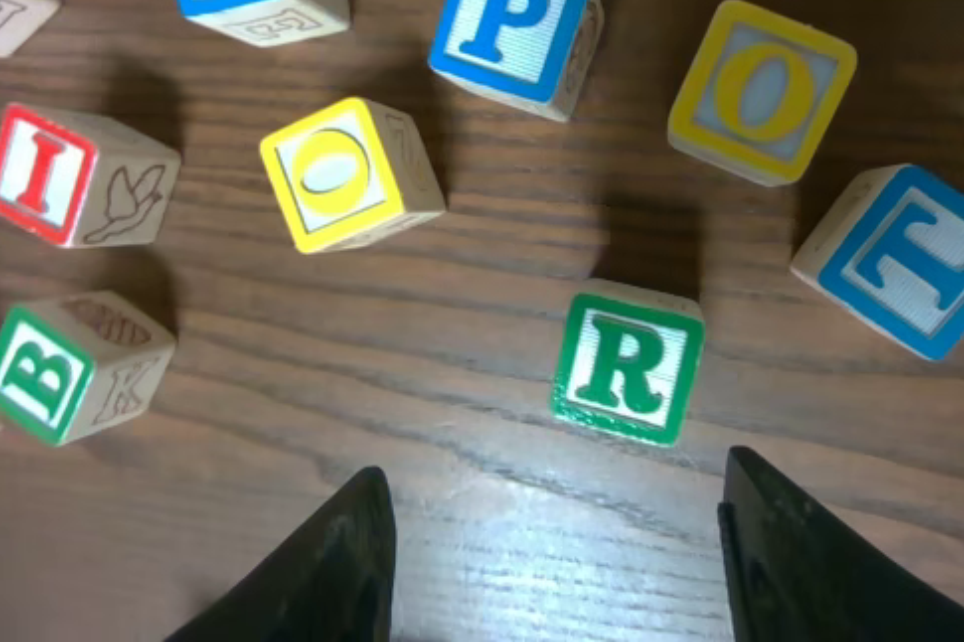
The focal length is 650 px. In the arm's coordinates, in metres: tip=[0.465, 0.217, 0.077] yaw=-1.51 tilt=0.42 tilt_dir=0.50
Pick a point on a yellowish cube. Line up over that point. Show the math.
Yellowish cube: pixel (774, 68)
Going straight down, the gripper lands at: (584, 426)
Gap right in the picture ≈ 0.039 m
Gap up in the picture ≈ 0.077 m
Picture right, in the arm's axes = (cos(yaw), sin(yaw)) = (cos(-1.51), sin(-1.51)) = (0.061, -0.998)
Picture up, in the arm's axes = (-sin(yaw), cos(yaw)) = (0.998, 0.061)
Move = gap right × picture right + gap up × picture up = 0.039 × (0.061, -0.998) + 0.077 × (0.998, 0.061) = (0.079, -0.034) m
New position = tip + move = (0.465, 0.217) + (0.079, -0.034) = (0.544, 0.183) m
Distance to move = √(0.079² + (-0.034)²) = 0.086 m
Lined up to begin with (within 0.02 m)? 0.086 ≥ 0.02, so no
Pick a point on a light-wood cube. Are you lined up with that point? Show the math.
Light-wood cube: pixel (344, 158)
Going straight down, the gripper lands at: (584, 426)
Gap right in the picture ≈ -0.055 m
Gap up in the picture ≈ 0.061 m
Picture right, in the arm's axes = (cos(yaw), sin(yaw)) = (cos(-1.51), sin(-1.51)) = (0.061, -0.998)
Picture up, in the arm's axes = (-sin(yaw), cos(yaw)) = (0.998, 0.061)
Move = gap right × picture right + gap up × picture up = -0.055 × (0.061, -0.998) + 0.061 × (0.998, 0.061) = (0.058, 0.059) m
New position = tip + move = (0.465, 0.217) + (0.058, 0.059) = (0.523, 0.276) m
Distance to move = √(0.058² + 0.059²) = 0.083 m
Lined up (within 0.02 m)? 0.083 ≥ 0.02, so no
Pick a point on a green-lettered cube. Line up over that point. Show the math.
Green-lettered cube: pixel (633, 326)
Going straight down, the gripper lands at: (584, 426)
Gap right in the picture ≈ 0.010 m
Gap up in the picture ≈ 0.023 m
Picture right, in the arm's axes = (cos(yaw), sin(yaw)) = (cos(-1.51), sin(-1.51)) = (0.061, -0.998)
Picture up, in the arm's axes = (-sin(yaw), cos(yaw)) = (0.998, 0.061)
Move = gap right × picture right + gap up × picture up = 0.010 × (0.061, -0.998) + 0.023 × (0.998, 0.061) = (0.024, -0.009) m
New position = tip + move = (0.465, 0.217) + (0.024, -0.009) = (0.489, 0.208) m
Distance to move = √(0.024² + (-0.009)²) = 0.026 m
Lined up to begin with (within 0.02 m)? 0.026 ≥ 0.02, so no
